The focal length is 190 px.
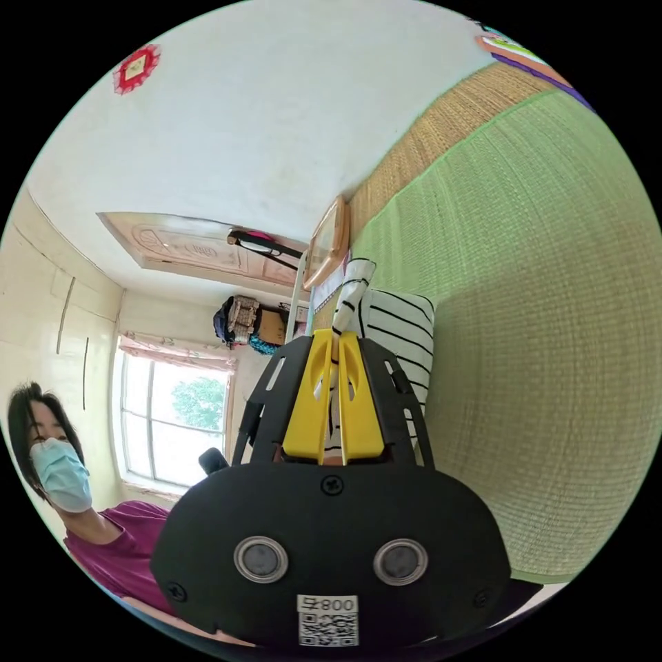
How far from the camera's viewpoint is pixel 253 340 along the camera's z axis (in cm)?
259.4

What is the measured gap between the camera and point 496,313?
0.778 ft

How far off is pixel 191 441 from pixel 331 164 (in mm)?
4349

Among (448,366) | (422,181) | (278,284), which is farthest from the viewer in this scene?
(278,284)

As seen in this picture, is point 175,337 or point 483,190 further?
point 175,337

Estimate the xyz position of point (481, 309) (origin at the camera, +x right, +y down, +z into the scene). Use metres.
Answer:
(0.240, -0.043, 0.262)

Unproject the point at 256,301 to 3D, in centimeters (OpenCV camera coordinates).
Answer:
(-104.8, -46.5, 248.4)

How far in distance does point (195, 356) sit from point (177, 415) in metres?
1.24

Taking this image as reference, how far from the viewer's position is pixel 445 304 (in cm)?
33.4

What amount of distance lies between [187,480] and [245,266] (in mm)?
4130

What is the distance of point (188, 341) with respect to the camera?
2.74 metres

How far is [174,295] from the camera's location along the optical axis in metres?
2.53

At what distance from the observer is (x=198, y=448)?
2.78 meters

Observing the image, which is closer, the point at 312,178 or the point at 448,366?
the point at 448,366

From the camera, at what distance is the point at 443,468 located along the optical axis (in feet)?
0.83

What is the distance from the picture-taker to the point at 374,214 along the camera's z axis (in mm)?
615

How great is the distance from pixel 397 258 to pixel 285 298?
2.10 metres

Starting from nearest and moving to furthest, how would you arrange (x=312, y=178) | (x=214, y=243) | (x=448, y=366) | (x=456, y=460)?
(x=456, y=460)
(x=448, y=366)
(x=312, y=178)
(x=214, y=243)

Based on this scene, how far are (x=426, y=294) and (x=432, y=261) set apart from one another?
0.07 meters

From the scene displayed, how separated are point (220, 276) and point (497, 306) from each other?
2.50m

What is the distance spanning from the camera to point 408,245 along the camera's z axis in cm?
44.6

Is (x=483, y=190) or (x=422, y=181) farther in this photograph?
(x=422, y=181)

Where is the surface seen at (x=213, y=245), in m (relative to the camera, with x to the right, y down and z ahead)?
(-1.048, -0.781, 1.389)
